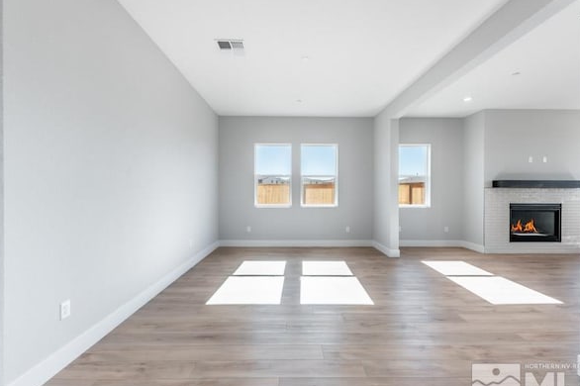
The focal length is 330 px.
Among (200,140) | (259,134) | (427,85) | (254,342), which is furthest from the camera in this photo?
(259,134)

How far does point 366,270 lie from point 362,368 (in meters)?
2.87

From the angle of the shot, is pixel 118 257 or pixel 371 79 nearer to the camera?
pixel 118 257

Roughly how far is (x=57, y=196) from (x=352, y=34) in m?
3.01

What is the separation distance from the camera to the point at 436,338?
8.63 ft

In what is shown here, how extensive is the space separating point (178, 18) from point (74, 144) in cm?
162

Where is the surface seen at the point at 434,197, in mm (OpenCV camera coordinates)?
(3136, 97, 7244)

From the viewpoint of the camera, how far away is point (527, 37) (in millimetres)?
3466

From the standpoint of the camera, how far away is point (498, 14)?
9.62 ft

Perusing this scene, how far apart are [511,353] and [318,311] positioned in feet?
5.10

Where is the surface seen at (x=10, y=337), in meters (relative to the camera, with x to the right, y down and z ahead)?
(-1.45, 0.75, 1.74)

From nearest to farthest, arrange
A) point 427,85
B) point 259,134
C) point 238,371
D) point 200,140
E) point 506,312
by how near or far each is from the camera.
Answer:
point 238,371 < point 506,312 < point 427,85 < point 200,140 < point 259,134

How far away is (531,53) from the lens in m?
3.87

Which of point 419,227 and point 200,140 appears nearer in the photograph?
point 200,140

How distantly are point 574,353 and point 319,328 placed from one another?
6.05ft

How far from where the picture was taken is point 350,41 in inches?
142

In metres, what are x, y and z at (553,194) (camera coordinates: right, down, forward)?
(5.19, 0.03, 6.53)

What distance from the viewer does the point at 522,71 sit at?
4476mm

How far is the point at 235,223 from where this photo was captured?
721 cm

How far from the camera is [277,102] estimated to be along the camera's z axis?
20.1 ft

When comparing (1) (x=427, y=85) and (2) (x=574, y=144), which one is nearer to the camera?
(1) (x=427, y=85)

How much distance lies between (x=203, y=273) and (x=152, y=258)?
1.20 metres

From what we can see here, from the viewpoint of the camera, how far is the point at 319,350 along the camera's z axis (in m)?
2.42
